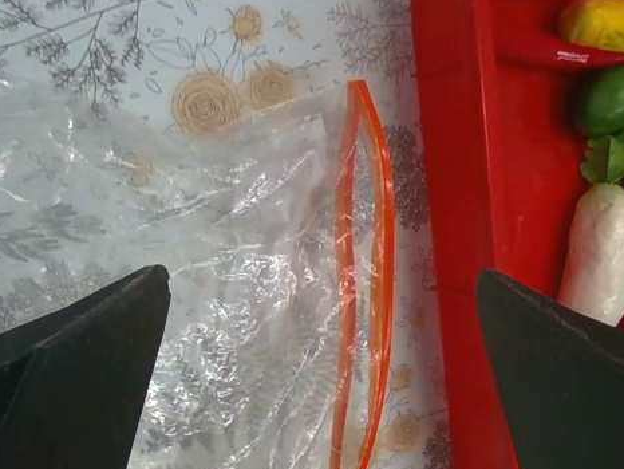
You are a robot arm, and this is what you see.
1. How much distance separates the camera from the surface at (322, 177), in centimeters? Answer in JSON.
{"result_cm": 32.6}
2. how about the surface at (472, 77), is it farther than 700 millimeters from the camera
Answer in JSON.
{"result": false}
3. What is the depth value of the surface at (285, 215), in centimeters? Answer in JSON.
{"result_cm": 31.6}
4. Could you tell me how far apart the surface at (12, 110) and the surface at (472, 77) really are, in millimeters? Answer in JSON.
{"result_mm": 237}
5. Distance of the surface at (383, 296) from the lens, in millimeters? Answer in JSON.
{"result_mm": 281}
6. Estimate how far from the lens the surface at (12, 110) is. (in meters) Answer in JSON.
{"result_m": 0.247}
